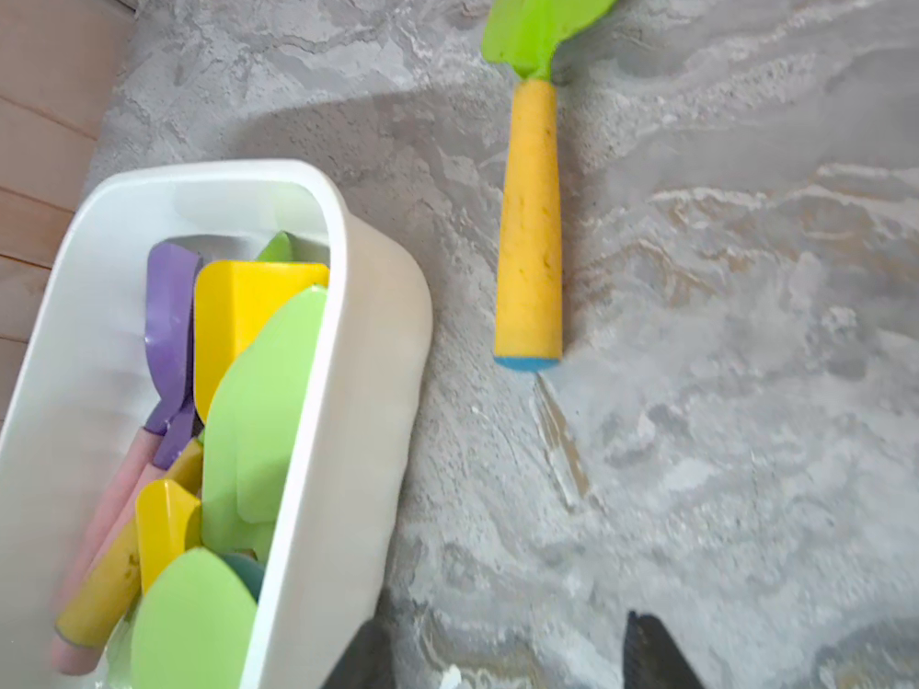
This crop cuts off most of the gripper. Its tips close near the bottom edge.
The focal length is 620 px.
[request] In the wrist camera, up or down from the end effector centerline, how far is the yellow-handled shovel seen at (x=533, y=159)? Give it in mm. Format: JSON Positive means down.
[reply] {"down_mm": -31}
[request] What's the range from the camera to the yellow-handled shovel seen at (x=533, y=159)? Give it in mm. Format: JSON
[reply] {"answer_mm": 225}
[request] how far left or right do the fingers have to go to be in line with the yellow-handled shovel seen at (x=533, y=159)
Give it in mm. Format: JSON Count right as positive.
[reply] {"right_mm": 4}
